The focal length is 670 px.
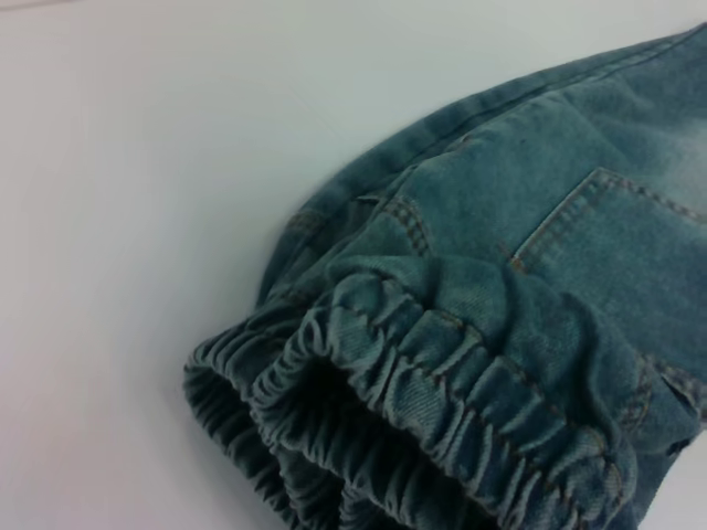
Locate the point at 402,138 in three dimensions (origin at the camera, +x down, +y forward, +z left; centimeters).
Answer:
(-6.3, 32.8, -2.8)

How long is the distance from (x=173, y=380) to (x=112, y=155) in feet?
0.347

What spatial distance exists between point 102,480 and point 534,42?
364 mm

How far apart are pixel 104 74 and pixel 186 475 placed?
18.8 cm

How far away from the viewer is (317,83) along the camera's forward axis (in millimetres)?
350

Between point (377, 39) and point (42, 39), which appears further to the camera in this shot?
point (377, 39)

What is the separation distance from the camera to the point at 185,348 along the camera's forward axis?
24.8 cm

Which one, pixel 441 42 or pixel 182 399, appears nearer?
pixel 182 399

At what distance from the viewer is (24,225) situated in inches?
10.09

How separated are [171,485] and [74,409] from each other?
0.135 feet

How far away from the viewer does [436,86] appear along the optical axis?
379mm

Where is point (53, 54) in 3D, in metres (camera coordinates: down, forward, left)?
(-0.097, 0.306, 0.132)

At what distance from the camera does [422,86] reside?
1.230ft

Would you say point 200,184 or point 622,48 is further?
point 622,48

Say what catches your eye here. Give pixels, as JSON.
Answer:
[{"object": "gathered band", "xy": [442, 410]}]

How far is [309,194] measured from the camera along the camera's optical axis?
1.003 ft

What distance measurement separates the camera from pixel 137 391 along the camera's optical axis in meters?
0.235

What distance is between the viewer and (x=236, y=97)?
0.326 meters
